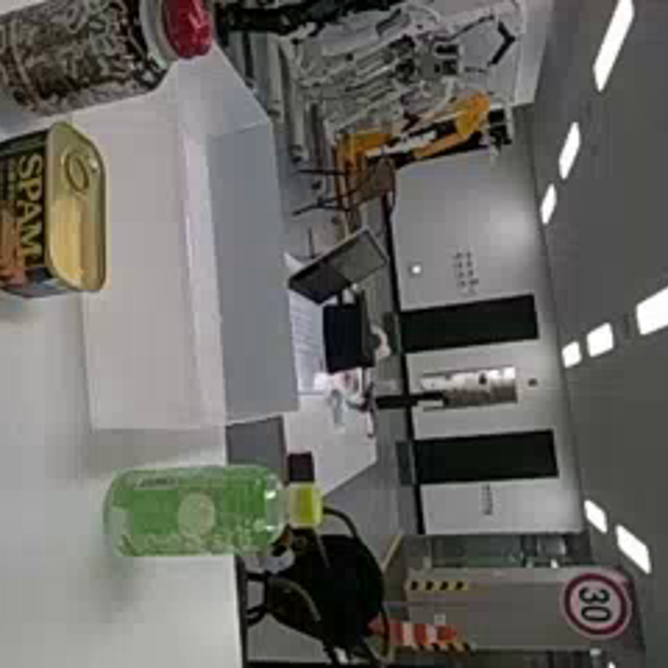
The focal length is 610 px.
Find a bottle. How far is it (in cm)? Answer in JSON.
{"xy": [201, 507], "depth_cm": 42.5}
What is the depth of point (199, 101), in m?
0.606
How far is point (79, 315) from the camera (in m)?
0.437
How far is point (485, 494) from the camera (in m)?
7.714
